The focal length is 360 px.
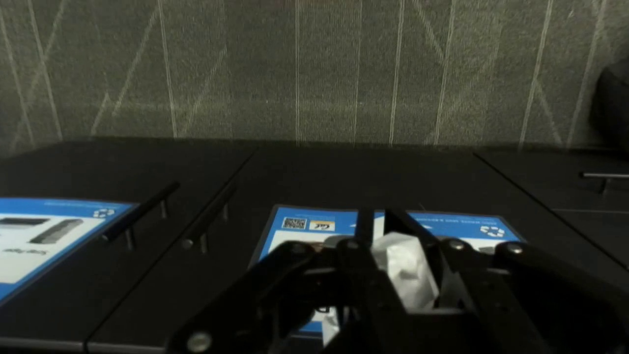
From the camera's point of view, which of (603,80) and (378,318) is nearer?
(378,318)

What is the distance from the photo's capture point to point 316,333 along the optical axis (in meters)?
0.270

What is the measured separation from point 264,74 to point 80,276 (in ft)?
1.988

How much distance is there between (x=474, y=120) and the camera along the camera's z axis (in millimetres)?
825

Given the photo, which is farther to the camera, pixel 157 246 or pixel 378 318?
pixel 157 246

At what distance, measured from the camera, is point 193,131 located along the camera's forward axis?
895mm

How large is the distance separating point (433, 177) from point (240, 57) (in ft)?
1.662

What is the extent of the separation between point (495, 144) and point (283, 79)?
51.5 cm

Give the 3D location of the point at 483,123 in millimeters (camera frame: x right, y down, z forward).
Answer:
(386, -128, 826)

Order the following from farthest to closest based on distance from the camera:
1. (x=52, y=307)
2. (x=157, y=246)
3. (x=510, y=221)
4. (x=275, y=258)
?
(x=510, y=221) > (x=157, y=246) > (x=52, y=307) > (x=275, y=258)

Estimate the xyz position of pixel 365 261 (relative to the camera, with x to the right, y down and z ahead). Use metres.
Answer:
(0.016, 0.027, 0.116)

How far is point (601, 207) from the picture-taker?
0.502m

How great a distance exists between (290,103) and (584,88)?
64.9 centimetres

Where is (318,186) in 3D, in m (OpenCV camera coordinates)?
(0.004, 0.012, 0.569)

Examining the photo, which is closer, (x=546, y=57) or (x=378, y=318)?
(x=378, y=318)

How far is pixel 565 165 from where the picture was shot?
69.8 cm

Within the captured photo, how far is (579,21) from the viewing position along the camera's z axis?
0.743m

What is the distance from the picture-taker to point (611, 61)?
2.506 feet

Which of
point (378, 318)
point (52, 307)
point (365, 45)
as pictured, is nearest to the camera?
point (378, 318)

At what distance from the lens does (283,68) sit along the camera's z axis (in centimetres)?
82.1

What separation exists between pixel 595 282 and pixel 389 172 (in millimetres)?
548

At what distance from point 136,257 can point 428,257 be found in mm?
318

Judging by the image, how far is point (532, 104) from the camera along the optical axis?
80.4 cm
